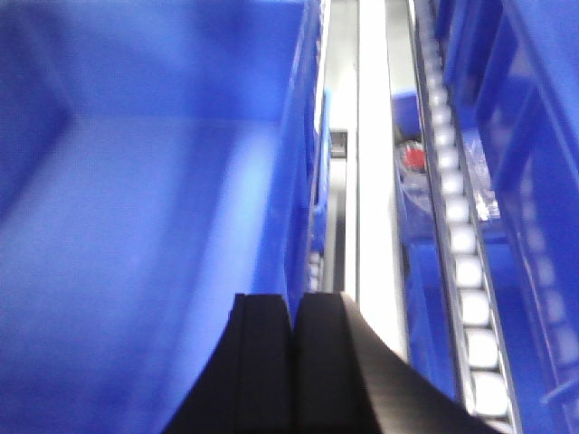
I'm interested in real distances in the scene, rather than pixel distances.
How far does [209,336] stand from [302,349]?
279 millimetres

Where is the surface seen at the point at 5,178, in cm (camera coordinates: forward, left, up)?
(44.4, 27.9, 2.2)

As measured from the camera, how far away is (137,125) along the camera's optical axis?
1.733ft

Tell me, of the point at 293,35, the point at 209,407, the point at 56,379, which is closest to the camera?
the point at 209,407

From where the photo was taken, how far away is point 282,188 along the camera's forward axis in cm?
24.0

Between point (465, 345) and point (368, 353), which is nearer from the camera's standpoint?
point (368, 353)

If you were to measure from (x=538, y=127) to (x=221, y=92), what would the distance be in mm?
317

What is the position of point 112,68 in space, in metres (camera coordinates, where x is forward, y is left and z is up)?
(0.489, 0.191, 0.145)

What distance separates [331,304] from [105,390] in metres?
0.288

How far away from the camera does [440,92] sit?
21.34 inches

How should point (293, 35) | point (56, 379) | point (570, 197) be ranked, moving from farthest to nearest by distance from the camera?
point (293, 35)
point (56, 379)
point (570, 197)

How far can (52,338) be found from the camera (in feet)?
1.177

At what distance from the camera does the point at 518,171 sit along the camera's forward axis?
0.359 metres

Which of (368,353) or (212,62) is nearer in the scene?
(368,353)

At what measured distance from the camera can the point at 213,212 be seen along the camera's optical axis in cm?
44.3

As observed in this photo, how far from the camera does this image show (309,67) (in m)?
0.351

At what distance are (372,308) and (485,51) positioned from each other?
0.286 meters

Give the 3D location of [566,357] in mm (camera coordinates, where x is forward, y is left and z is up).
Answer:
(275, -171, -97)

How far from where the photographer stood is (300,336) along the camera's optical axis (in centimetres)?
9.8

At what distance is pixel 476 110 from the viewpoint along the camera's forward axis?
46.5 centimetres

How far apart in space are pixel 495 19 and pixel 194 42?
11.64 inches

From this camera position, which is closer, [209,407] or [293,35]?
[209,407]

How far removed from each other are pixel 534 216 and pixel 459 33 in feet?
0.783
